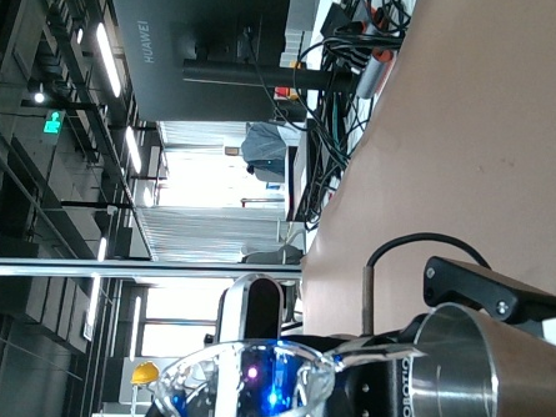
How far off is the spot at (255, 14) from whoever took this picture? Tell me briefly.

The spot at (255, 14) sits about 91 cm away.

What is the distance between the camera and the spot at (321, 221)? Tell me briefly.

Roughly 117 cm.

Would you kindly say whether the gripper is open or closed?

It's hard to tell from this view

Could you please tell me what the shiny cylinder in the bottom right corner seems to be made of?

Silver-coloured metal

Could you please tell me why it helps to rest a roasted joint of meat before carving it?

Resting helps the meat hold on to more of its juices when it is cut.

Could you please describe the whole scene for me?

The photo is turned on its side and shows an indoor workspace with a plain, light brown surface, a dark Huawei monitor and a tangle of cables. Robot or gripper hardware with a clear plastic part and blue lights is at the bottom. Behind it are bright windows, long ceiling lights and a green exit sign.

